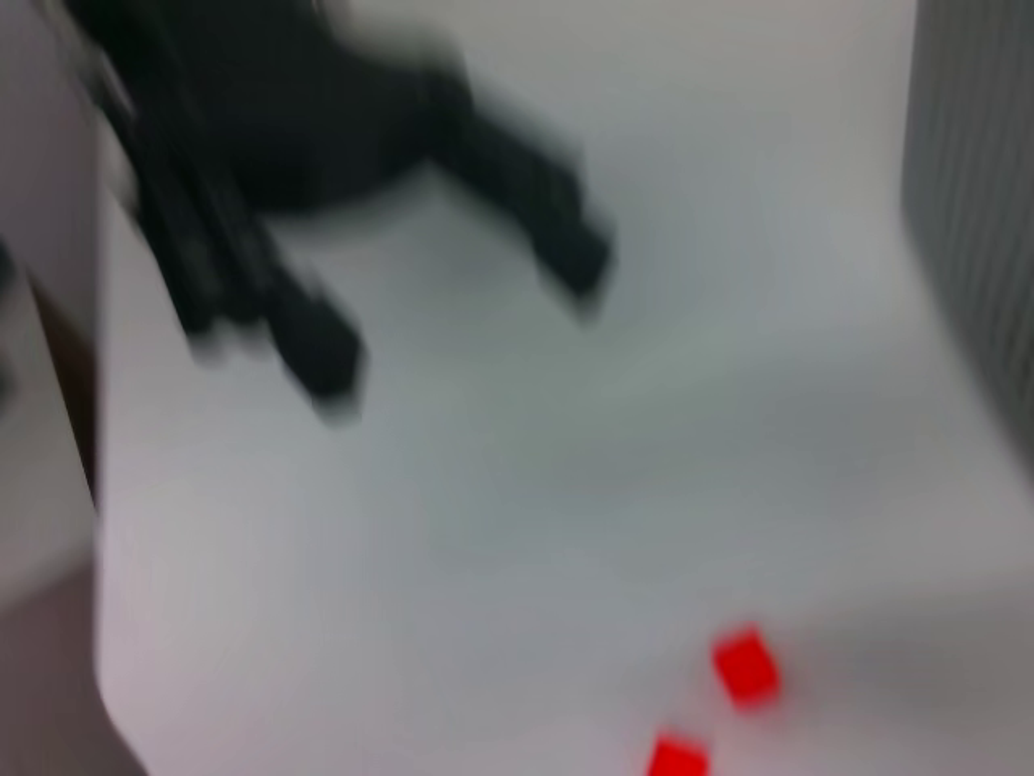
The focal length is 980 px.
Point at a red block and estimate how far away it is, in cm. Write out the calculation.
Pixel: (745, 663)
Endpoints: (730, 634), (765, 704)
Span in pixels = sqrt((765 - 730)**2 + (704 - 634)**2) = 78 px
True span ~ 2.3 cm
Distance from the camera = focal length * true span / span in pixels = 980 * 2.3 / 78 = 28.9 cm
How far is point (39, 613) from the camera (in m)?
0.746
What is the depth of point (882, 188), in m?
0.382
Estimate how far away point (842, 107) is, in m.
0.406
